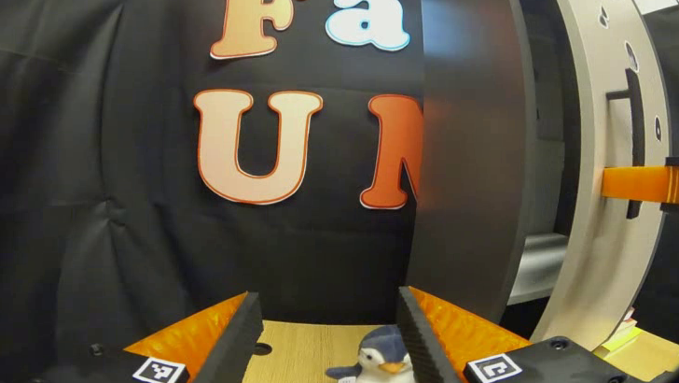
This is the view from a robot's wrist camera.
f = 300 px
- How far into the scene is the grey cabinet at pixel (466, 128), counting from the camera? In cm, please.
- Approximately 38.4 cm
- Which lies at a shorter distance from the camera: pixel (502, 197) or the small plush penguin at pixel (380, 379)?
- Pixel (502, 197)
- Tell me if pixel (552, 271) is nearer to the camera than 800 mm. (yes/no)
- Yes
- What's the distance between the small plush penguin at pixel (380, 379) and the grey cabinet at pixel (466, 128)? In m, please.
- Approximately 0.452 m
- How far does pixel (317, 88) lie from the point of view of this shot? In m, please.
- Approximately 0.660 m
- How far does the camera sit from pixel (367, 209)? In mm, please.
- Approximately 684 mm
